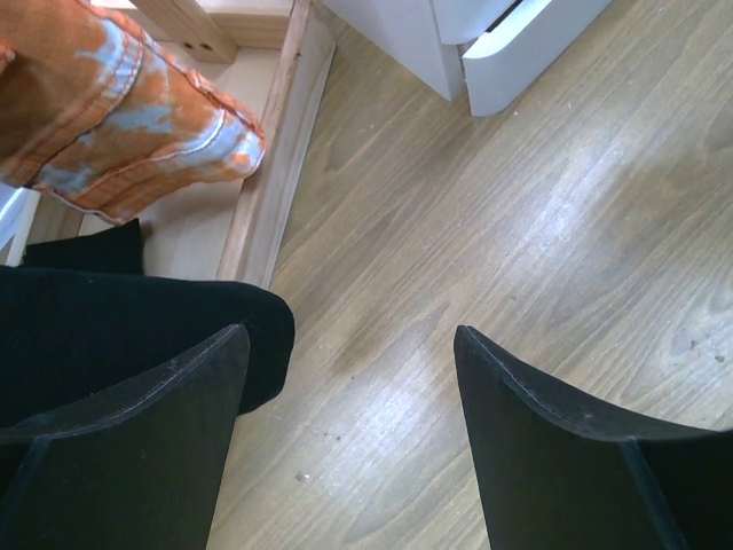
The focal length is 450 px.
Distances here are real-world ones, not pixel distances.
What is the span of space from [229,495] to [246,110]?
29.6 cm

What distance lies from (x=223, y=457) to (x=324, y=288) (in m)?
0.239

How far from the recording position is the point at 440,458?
319mm

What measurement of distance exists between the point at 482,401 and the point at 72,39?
0.221 meters

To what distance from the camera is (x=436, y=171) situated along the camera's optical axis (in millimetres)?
350

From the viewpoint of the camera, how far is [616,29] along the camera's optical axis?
32.5 cm

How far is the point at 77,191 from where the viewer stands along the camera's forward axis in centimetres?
30.0

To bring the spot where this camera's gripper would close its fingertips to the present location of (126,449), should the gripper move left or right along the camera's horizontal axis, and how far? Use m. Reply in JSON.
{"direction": "left", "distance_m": 0.036}

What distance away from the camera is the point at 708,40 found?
30.7 cm

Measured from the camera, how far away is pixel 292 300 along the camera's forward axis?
0.370 metres

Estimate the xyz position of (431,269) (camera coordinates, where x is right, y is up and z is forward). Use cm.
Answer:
(4.7, 0.8, 34.0)

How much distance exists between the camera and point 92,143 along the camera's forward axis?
0.257m

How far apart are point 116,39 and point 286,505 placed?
1.062 ft

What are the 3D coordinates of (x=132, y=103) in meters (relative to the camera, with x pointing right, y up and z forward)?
(-0.121, 0.090, 0.227)

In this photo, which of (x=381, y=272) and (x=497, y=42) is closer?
(x=497, y=42)

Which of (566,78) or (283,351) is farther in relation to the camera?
(566,78)

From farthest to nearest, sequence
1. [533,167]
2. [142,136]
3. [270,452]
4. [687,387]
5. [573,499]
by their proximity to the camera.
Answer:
[270,452]
[533,167]
[687,387]
[142,136]
[573,499]

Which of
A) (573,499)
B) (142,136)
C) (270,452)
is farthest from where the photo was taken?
(270,452)

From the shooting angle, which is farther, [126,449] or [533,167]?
[533,167]

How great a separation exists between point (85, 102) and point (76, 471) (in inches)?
8.67

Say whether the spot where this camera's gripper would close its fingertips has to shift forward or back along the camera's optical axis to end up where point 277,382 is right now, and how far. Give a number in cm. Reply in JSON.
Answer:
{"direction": "forward", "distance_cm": 12.8}

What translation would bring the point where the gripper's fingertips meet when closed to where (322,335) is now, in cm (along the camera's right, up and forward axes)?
(-3.1, -2.5, 20.9)

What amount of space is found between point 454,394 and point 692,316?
0.163 metres

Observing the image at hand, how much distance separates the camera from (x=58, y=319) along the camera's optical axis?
15.9 centimetres

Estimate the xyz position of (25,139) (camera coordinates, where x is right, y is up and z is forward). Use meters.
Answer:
(-0.189, 0.077, 0.243)

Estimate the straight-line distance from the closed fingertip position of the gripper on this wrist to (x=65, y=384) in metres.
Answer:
0.103

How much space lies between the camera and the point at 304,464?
34.8 cm
